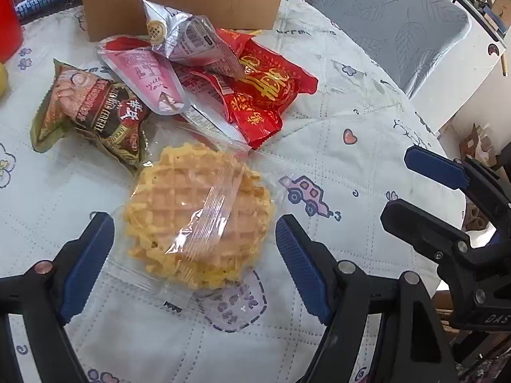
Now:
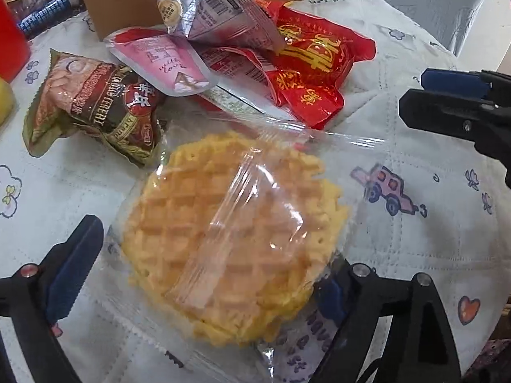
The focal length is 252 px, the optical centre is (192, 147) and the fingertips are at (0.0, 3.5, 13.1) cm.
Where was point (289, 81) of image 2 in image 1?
[241, 103]
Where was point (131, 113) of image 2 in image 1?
[123, 124]
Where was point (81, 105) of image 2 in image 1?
[85, 114]
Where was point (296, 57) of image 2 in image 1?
[251, 84]
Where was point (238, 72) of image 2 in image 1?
[203, 91]
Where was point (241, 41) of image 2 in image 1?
[209, 68]
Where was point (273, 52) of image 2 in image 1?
[233, 78]
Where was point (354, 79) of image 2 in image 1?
[298, 106]
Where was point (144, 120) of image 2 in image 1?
[133, 130]
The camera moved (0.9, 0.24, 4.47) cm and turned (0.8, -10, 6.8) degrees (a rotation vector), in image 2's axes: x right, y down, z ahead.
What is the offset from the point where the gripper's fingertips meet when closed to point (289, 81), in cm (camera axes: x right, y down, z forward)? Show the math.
Match in image 1: (241, 103)
Lens distortion: too large to triangulate
Depth by eye ≈ 14.4 cm
Right of the camera ≈ 6.0 cm
Down from the camera ≈ -4.1 cm
Offset = (right, down, depth) - fingertips = (6.0, -4.1, 14.4) - (0.0, 3.5, 13.1) = (6.0, -7.6, 1.3) cm
Is that point where the fingertips would close? no
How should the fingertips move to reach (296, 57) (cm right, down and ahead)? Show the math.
Match in image 1: (251, 84)
Lens distortion: too large to triangulate
Depth by eye ≈ 14.8 cm
Right of the camera ≈ 6.8 cm
Down from the camera ≈ -6.0 cm
Offset = (right, down, depth) - fingertips = (6.8, -6.0, 14.8) - (0.0, 3.5, 13.1) = (6.8, -9.5, 1.7) cm
Is that point where the fingertips would close? no
